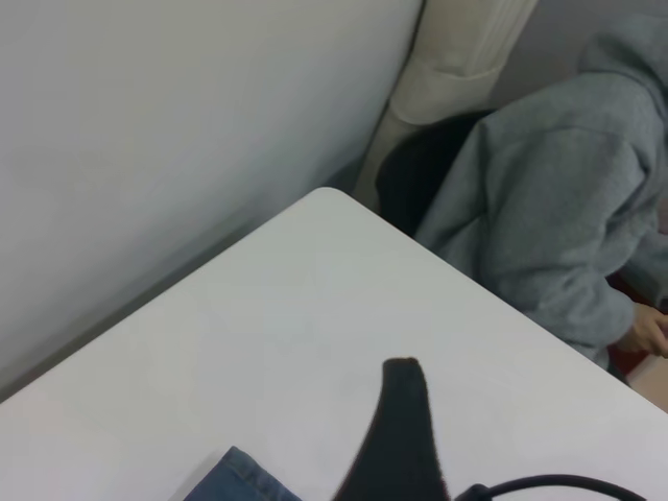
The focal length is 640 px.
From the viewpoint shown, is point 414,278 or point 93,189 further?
point 414,278

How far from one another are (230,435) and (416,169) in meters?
0.597

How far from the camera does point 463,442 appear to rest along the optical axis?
1.901ft

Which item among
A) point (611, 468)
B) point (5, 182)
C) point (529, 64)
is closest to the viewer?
point (5, 182)

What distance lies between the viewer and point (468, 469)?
560 millimetres

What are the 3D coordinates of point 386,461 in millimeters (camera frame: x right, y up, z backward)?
(6, -29, -90)

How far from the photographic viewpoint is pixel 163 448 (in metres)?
0.499

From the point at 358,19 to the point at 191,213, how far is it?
284 mm

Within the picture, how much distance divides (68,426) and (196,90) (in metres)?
0.288

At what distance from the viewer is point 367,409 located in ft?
1.891

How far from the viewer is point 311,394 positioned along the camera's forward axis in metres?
0.573

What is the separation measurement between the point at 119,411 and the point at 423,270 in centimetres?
36.9

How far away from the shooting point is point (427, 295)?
0.709 m

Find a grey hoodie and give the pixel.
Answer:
(553, 218)

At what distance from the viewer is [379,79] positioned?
0.893 m

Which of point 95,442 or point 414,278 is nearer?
point 95,442

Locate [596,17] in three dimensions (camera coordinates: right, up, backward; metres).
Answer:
(0.383, 0.362, -0.970)

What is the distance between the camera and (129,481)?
0.474 meters

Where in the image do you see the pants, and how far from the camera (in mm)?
(236, 483), 484 mm
